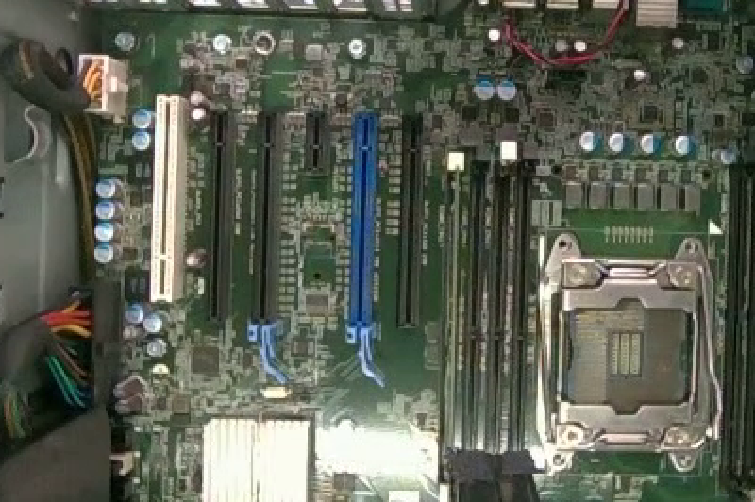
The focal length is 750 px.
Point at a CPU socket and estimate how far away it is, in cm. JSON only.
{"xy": [627, 372], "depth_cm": 32.4}
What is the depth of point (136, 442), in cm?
32.0
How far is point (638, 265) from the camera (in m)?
0.32
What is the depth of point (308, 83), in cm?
32.3
